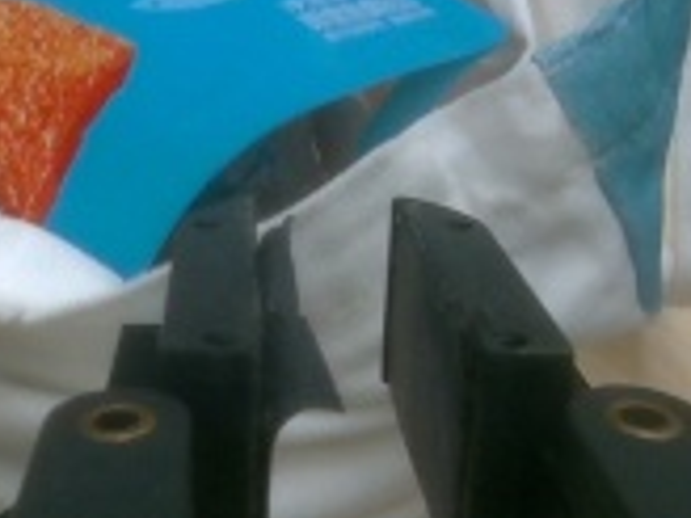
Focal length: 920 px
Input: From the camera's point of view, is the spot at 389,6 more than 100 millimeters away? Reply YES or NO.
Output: YES
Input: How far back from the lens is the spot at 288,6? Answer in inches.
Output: It's 7.8 inches away.
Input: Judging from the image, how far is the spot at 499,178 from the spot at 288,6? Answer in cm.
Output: roughly 6.6 centimeters
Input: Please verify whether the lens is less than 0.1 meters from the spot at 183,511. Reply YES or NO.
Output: YES
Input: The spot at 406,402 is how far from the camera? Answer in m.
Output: 0.095 meters or so.
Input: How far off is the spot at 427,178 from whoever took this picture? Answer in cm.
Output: The spot at 427,178 sits about 16.1 centimeters away.
